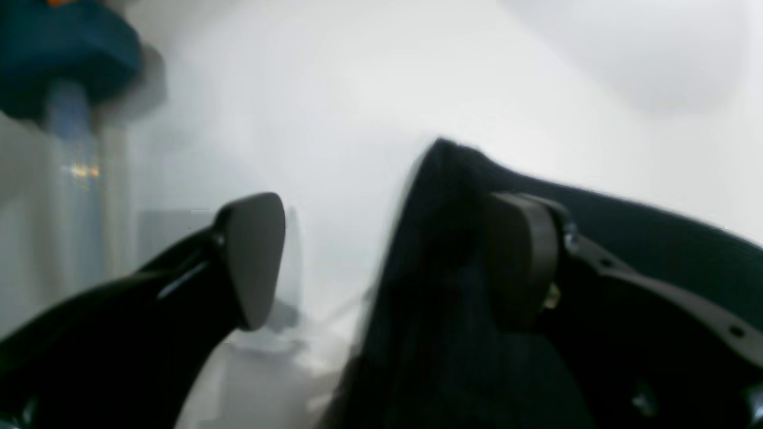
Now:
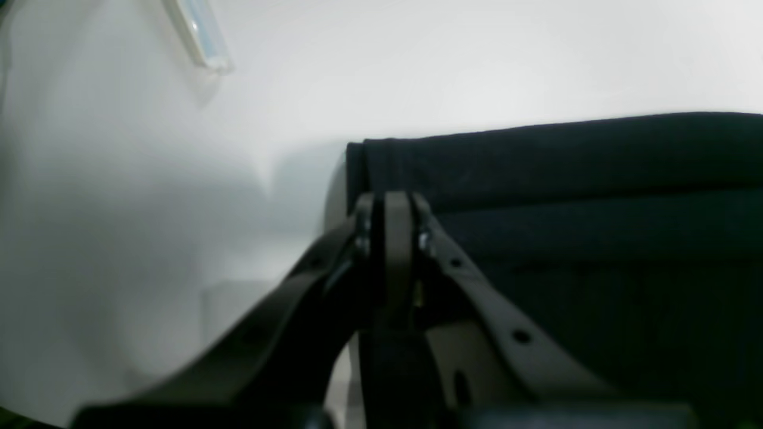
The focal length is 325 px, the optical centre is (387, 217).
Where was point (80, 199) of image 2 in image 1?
out of view
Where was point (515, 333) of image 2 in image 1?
on the gripper
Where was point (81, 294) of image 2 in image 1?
out of view
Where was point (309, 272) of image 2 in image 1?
on the gripper
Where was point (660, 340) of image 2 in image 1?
out of view
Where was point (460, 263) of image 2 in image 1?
on the gripper
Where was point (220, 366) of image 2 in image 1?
on the gripper
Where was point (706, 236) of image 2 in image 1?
out of view
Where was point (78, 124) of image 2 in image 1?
out of view
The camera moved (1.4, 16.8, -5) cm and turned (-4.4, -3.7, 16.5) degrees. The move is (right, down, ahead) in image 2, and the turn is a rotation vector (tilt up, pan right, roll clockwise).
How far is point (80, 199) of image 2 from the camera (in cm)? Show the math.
In image 1: out of view, so can't triangulate
Depth ≈ 20.2 cm
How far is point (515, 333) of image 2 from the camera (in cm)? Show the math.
In image 1: it moves with the camera, so can't triangulate
Depth ≈ 6.3 cm
